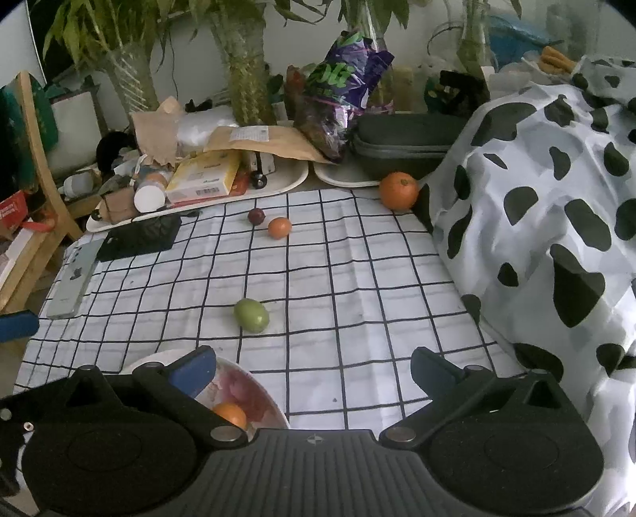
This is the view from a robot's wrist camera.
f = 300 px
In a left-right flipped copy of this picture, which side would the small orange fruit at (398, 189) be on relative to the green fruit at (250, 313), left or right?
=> left
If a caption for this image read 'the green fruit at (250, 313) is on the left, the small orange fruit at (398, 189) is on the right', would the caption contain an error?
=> no
